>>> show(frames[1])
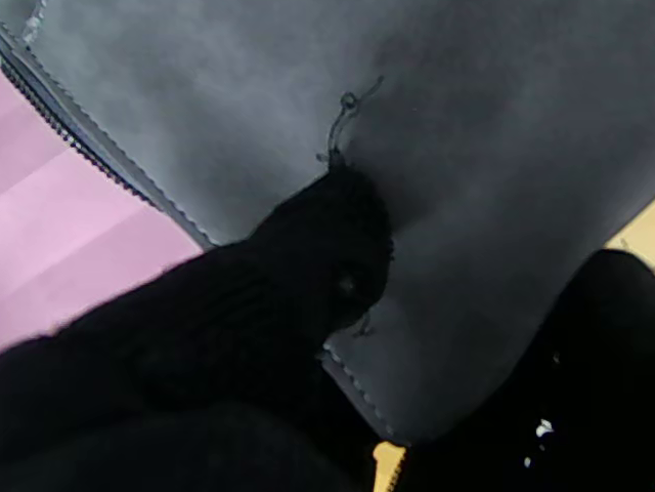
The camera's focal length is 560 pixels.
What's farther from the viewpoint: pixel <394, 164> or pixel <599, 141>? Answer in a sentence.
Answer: Of pixel <394, 164> and pixel <599, 141>, the one with the larger depth is pixel <394, 164>.
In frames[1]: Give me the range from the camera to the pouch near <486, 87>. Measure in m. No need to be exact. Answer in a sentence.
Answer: The distance from the camera to the pouch near <486, 87> is 0.12 meters.
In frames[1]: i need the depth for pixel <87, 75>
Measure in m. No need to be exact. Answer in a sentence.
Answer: Along the camera's viewing axis, pixel <87, 75> is 0.17 meters out.
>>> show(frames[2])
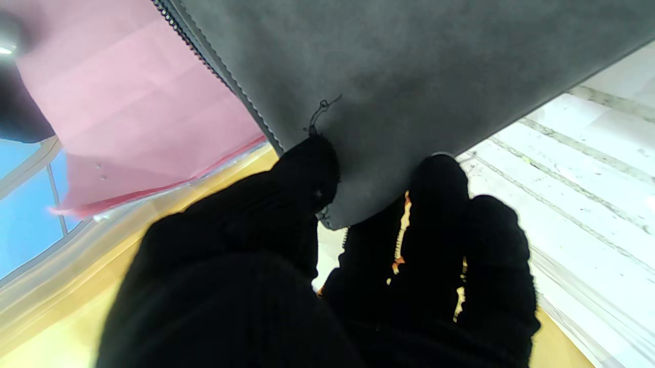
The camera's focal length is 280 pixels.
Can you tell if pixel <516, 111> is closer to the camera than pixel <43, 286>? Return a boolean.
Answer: True
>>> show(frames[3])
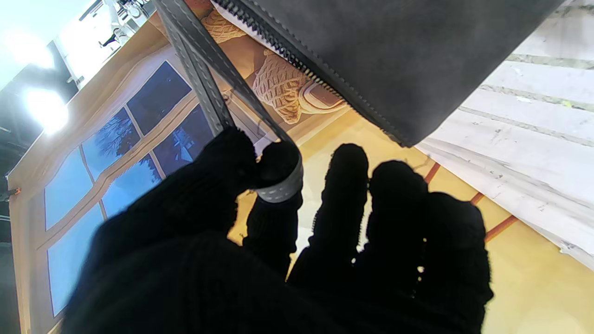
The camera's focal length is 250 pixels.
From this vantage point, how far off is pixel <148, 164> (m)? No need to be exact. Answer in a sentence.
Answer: Looking through the camera, pixel <148, 164> is about 0.73 meters away.
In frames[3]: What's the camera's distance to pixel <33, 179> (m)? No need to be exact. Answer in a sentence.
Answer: Pixel <33, 179> lies at roughly 0.92 meters from the camera.
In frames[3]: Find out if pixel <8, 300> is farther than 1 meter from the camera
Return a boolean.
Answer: True
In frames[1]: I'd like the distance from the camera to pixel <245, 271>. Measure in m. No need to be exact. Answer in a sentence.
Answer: Pixel <245, 271> appears at a camera distance of 0.08 meters.
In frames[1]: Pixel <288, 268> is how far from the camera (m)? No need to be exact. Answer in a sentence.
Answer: By my estimate, pixel <288, 268> is 0.08 meters from the camera.
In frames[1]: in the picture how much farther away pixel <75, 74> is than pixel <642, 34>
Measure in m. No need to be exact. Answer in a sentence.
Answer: The additional distance from the camera to pixel <75, 74>, beyond pixel <642, 34>, is 0.07 meters.
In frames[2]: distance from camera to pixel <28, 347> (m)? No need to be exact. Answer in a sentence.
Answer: The distance from the camera to pixel <28, 347> is 0.54 meters.
